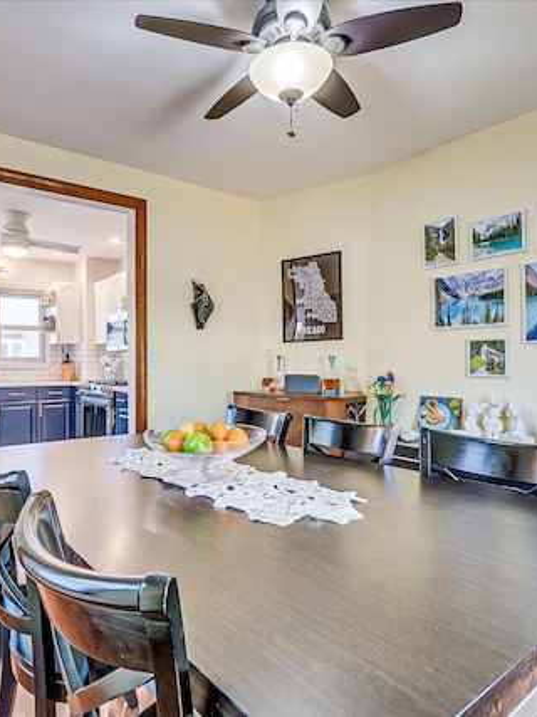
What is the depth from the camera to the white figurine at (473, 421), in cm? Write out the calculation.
Edges: (474, 402), (474, 436)
Physical size across the line of sight ≈ 18.0 cm
Apparent size = 436 - 402 = 34 px
Focal length ≈ 500 px
Distance from the camera = focal length · physical size / apparent size = 500 · 18.0 / 34 = 264.7 cm
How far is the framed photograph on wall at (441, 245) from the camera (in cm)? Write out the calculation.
Edges: (439, 219), (440, 266)
Physical size across the line of sight ≈ 28.1 cm
Apparent size = √((440 - 439)² + (266 - 219)²) = 47 px
Distance from the camera = focal length · physical size / apparent size = 500 · 28.1 / 47 = 298.9 cm
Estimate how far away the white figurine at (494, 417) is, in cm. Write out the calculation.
Edges: (494, 395), (494, 438)
Physical size across the line of sight ≈ 22.3 cm
Apparent size = 438 - 395 = 43 px
Distance from the camera = focal length · physical size / apparent size = 500 · 22.3 / 43 = 259.3 cm
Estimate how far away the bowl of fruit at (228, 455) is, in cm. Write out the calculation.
Edges: (143, 444), (265, 441)
Physical size across the line of sight ≈ 35.5 cm
Apparent size = √((265 - 143)² + (444 - 441)²) = 122 px
Distance from the camera = focal length · physical size / apparent size = 500 · 35.5 / 122 = 145.5 cm
